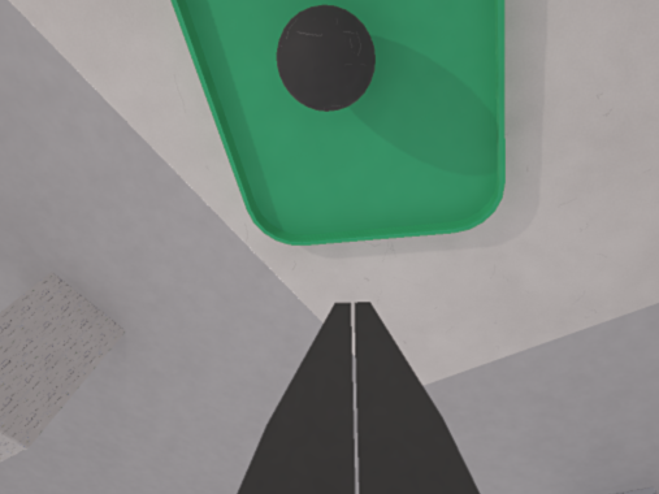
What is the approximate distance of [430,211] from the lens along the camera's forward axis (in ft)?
0.70

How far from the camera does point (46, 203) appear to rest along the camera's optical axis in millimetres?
1483

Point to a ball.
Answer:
(325,57)

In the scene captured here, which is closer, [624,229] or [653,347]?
[624,229]

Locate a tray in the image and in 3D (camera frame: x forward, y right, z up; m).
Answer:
(416,94), at (0.182, 0.040, 0.070)

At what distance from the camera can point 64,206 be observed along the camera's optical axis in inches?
58.02

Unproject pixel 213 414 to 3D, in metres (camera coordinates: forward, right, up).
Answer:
(2.033, -0.540, -0.788)

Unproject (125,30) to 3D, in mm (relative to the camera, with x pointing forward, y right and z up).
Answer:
(196, -95, 102)

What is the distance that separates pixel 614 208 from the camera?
0.20 metres

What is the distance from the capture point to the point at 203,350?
1.78m

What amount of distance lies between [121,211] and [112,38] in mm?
1375

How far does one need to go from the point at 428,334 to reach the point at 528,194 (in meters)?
0.11

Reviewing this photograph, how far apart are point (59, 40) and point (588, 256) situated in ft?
0.96

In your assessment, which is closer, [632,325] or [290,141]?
[290,141]

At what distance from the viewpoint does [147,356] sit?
187.3cm

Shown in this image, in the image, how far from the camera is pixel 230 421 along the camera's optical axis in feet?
6.71

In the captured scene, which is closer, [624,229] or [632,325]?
[624,229]

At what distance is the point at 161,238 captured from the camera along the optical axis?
1.47 m
